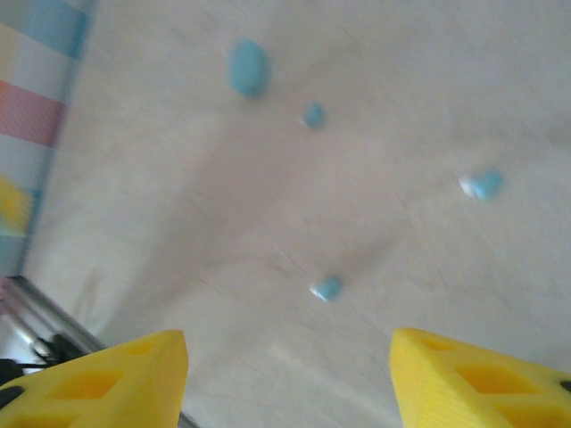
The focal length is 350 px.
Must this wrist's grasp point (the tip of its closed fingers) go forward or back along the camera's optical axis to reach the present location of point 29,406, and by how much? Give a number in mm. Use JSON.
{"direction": "back", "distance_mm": 35}

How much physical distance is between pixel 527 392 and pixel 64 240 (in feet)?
2.144

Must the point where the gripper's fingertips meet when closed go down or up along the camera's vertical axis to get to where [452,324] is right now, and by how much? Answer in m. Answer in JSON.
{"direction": "down", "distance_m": 0.050}

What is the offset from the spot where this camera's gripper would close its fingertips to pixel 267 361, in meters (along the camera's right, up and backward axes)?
(-0.016, -0.112, -0.259)

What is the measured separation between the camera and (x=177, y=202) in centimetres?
44.6

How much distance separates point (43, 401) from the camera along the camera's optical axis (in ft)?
0.195

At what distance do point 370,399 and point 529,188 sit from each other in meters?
0.210

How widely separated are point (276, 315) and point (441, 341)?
285 millimetres

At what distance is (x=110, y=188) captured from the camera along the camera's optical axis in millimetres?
526

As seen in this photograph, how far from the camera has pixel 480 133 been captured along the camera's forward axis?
0.276 metres

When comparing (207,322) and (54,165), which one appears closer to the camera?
(207,322)

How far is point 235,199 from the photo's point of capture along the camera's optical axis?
398 mm

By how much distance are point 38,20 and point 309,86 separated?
55.5 centimetres

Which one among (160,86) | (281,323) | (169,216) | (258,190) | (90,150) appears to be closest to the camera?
(281,323)

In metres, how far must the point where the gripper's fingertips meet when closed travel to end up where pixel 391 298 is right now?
0.227

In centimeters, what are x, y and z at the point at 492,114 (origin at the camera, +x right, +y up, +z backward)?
(16.6, 7.9, -27.4)

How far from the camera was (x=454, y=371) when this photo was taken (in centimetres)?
6.7

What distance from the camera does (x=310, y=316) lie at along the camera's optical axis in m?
0.333

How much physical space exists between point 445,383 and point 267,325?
308 millimetres

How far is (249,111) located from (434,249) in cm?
24.8

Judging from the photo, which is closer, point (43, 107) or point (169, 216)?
point (169, 216)

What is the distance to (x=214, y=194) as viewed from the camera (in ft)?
1.360

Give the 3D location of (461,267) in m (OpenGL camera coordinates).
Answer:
(0.141, -0.041, -0.272)

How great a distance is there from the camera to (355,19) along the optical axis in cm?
34.6

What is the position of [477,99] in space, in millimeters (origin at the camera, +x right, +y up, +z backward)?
(158, 93, -280)

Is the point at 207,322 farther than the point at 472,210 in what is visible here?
Yes

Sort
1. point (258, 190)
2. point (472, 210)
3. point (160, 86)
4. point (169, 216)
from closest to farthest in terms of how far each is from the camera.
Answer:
point (472, 210), point (258, 190), point (169, 216), point (160, 86)
